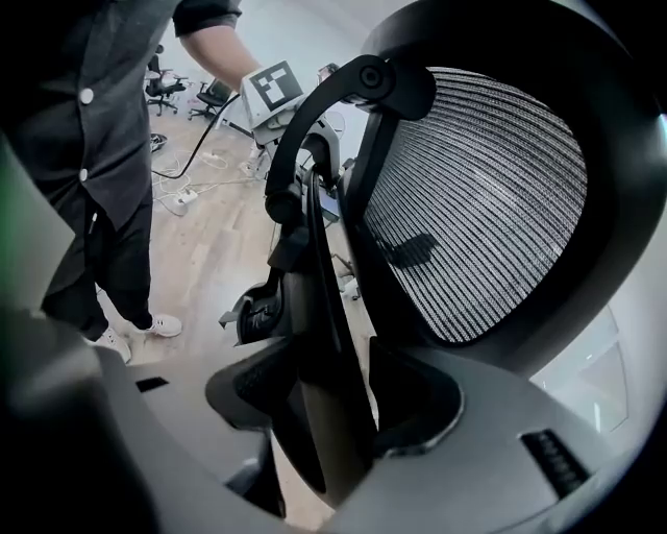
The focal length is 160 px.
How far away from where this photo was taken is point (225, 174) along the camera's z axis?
1300mm

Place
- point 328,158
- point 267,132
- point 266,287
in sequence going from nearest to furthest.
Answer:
point 267,132
point 328,158
point 266,287

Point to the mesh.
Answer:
(475, 198)

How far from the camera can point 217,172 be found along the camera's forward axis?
123.1 cm

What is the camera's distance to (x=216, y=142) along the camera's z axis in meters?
1.40

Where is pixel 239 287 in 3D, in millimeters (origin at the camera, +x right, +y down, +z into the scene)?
(-611, 151, 920)

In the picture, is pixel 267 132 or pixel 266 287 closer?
pixel 267 132

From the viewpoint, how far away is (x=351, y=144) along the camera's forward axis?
102.90 inches

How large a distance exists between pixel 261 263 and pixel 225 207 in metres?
0.60

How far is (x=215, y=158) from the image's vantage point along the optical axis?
1288 millimetres

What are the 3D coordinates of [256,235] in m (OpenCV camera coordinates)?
(-0.647, -0.243, 1.234)

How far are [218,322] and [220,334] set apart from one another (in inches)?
2.56

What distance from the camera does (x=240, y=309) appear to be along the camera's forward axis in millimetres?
258

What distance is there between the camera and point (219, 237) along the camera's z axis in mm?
981

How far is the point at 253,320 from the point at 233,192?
5.005 ft

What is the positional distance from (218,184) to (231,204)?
291 millimetres

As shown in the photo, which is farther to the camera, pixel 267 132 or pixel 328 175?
pixel 328 175

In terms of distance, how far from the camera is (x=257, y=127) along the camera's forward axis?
172 mm
